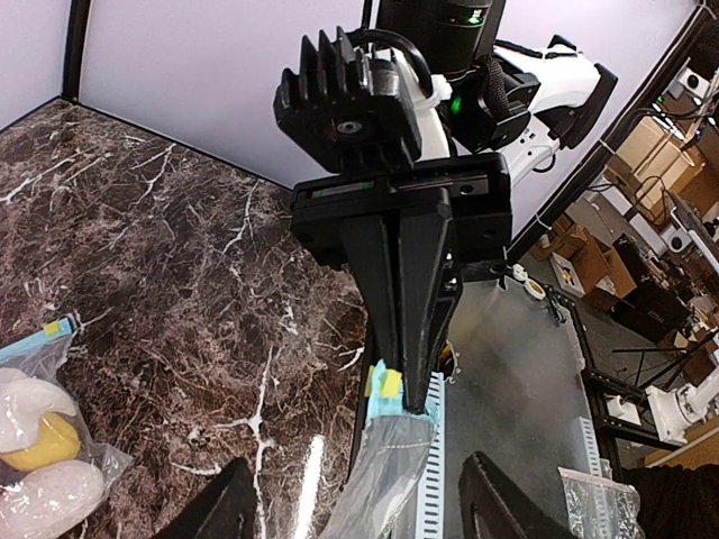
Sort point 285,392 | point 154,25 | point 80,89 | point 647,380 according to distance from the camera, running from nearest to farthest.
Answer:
point 285,392
point 154,25
point 80,89
point 647,380

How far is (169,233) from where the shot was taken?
488 mm

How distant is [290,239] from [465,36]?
1.495 feet

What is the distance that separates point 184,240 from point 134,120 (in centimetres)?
39.7

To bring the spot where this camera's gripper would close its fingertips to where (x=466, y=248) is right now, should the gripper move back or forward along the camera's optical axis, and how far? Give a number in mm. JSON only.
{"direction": "forward", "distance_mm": 88}

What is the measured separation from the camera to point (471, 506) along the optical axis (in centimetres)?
6.5

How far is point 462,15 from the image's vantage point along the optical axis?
0.149 meters

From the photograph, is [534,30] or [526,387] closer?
[534,30]

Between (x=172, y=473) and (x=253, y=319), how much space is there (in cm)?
21.1

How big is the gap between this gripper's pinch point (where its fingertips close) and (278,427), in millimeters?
322

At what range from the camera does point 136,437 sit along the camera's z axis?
1.008 feet

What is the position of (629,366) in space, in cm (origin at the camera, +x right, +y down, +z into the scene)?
(228.1, 77.8, 250.6)

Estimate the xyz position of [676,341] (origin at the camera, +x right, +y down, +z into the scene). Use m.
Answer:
(3.275, 0.708, 2.846)

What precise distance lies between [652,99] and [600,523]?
28.34 inches

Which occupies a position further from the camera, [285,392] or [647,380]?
[647,380]

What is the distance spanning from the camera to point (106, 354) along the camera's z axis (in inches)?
13.53

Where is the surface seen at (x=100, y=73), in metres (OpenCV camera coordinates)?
(-0.515, -0.408, 0.607)

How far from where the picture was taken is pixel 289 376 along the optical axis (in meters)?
0.431

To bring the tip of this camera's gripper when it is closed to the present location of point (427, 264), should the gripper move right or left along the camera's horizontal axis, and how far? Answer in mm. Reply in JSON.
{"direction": "right", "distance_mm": 27}

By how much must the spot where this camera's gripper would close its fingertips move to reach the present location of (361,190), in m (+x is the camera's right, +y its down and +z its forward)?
(0.002, -0.089, 0.073)

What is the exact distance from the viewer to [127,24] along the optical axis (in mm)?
539

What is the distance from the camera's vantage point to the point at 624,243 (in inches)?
119.77

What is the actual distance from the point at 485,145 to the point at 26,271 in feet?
1.626

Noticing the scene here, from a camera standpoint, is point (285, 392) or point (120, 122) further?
point (120, 122)

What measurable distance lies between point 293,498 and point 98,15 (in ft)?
2.849

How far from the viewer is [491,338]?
637mm

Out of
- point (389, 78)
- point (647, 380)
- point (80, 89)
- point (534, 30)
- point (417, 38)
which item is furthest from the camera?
point (647, 380)
